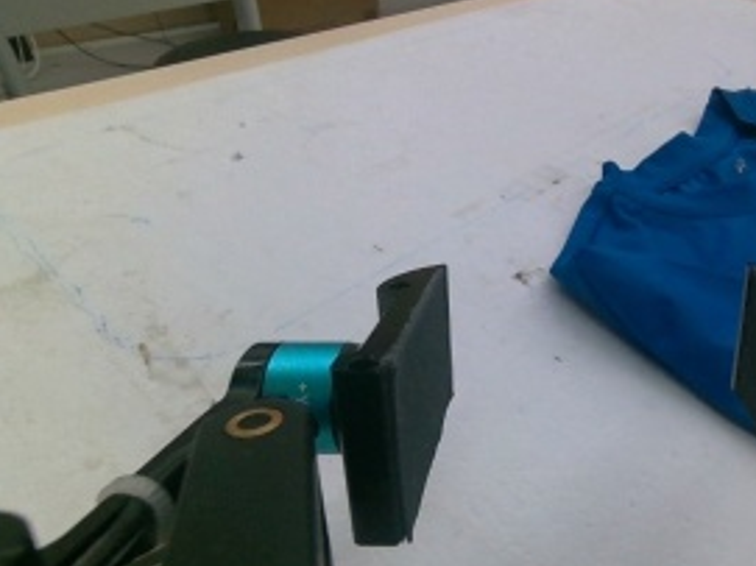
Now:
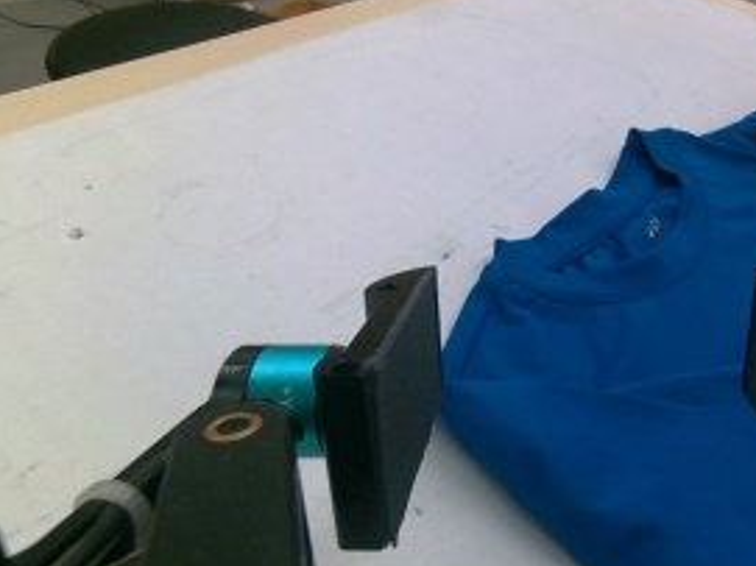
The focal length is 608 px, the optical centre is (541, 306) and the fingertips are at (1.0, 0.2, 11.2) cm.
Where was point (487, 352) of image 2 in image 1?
[605, 245]
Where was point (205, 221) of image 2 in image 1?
[343, 151]
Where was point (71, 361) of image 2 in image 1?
[247, 242]
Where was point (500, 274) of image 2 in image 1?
[611, 188]
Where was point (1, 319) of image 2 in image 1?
[187, 212]
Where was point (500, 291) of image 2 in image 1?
[613, 200]
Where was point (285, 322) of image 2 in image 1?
[422, 223]
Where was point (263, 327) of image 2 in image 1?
[404, 225]
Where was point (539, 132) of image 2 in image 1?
[626, 96]
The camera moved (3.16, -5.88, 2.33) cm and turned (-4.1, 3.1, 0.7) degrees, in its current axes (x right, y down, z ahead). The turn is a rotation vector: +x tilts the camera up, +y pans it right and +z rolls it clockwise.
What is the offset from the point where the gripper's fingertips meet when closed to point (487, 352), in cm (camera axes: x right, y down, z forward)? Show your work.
Same point in image 1: (605, 245)
Lens distortion: small
Corrected for the turn = (605, 245) rotated by (4.1, -3.1, -0.7) degrees = (571, 200)
Shift in y = 200 - 352 = -152 px
Pixels from centre = 200 - 306 = -106 px
Depth = (focal length * move down - pixels from centre * move ahead) / shift = (608 * (-5.88) - (-106) * 2.33) / (-152) = (-3575.04 - (-246.98)) / (-152) = -3328.06 / (-152) = 21.9 cm
Right of the camera = (x - centre x) * depth / focal length = (487 - 541) * 21.9 / 608 = -1.9 cm
Down from the camera = (y - centre y) * depth / focal length = (352 - 306) * 21.9 / 608 = 1.7 cm
From the fingertips = (right, down, depth) - fingertips = (-1.9, 1.7, 21.9) - (1.0, 0.2, 11.2) = (-2.9, 1.5, 10.7) cm
Is that point where the fingertips would close? no
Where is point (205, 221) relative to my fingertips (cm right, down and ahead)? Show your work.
Same point in image 1: (343, 151)
Lens distortion: small
Corrected for the turn = (343, 151) rotated by (4.1, -3.1, -0.7) degrees = (299, 103)
Shift in y = 103 - 221 = -118 px
Pixels from centre = 103 - 306 = -203 px
Depth = (focal length * move down - pixels from centre * move ahead) / shift = (608 * (-5.88) - (-203) * 2.33) / (-118) = (-3575.04 - (-472.99)) / (-118) = -3102.05 / (-118) = 26.3 cm
Right of the camera: about -14.7 cm
Down from the camera: about -3.7 cm
From the fingertips = (right, down, depth) - fingertips = (-14.7, -3.7, 26.3) - (1.0, 0.2, 11.2) = (-15.7, -3.9, 15.1) cm
Is that point where the fingertips would close? no
